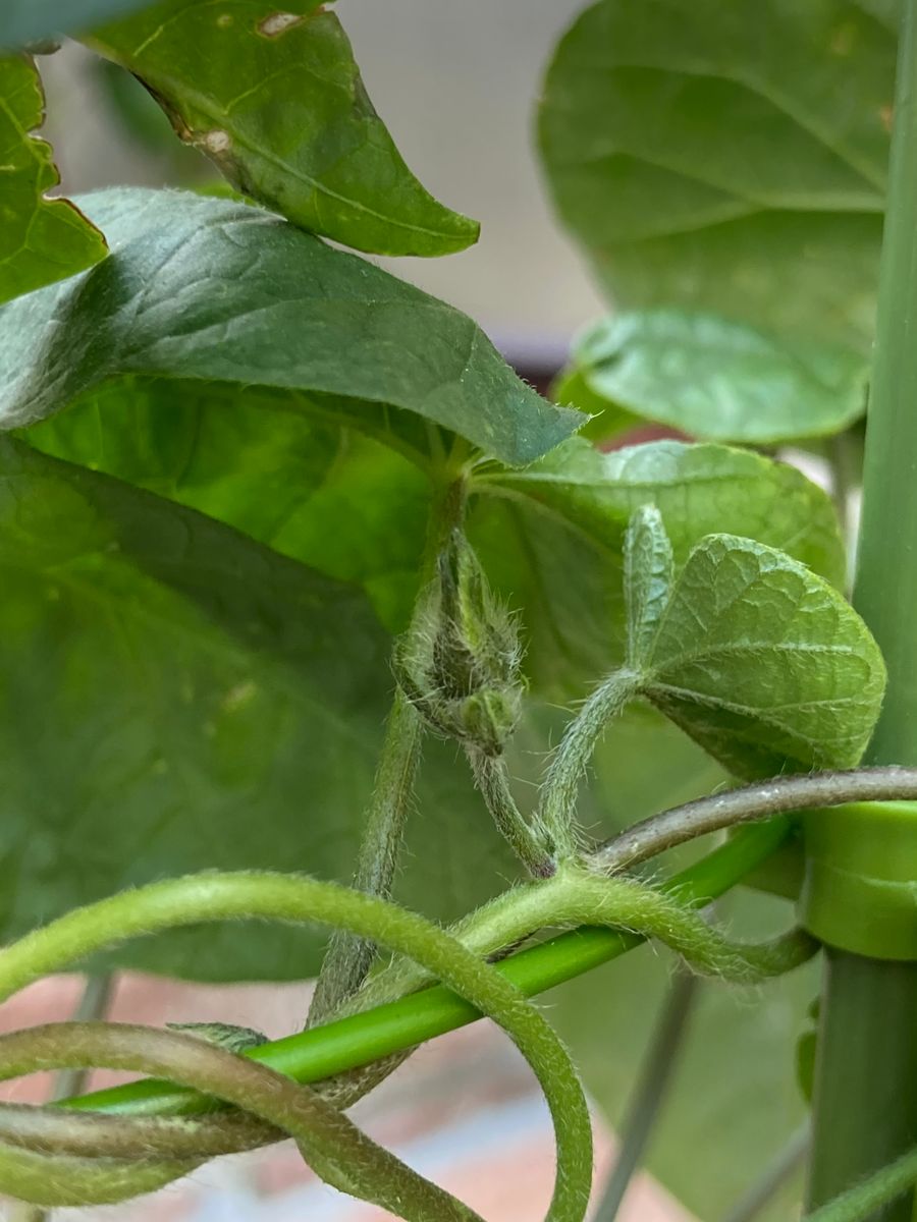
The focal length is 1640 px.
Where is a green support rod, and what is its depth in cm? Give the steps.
Location: (442, 1004)
Opposite edges: (75, 1107), (785, 838)
Size in the image = √((785 − 75)² + (1107 − 838)²) = 759 px
Actual size ≈ 5.3 cm
Depth = focal length × actual size ÷ size in the image = 1640 × 5.3 ÷ 759 = 11.5 cm
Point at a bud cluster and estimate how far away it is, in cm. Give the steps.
Location: (464, 654)
Opposite edges: (451, 532), (476, 750)
Size in the image = √((476 − 451)² + (750 − 532)²) = 219 px
Actual size ≈ 1.7 cm
Depth = focal length × actual size ÷ size in the image = 1640 × 1.7 ÷ 219 = 12.7 cm
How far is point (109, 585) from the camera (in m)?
0.149
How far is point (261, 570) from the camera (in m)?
0.150
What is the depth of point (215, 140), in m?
0.125
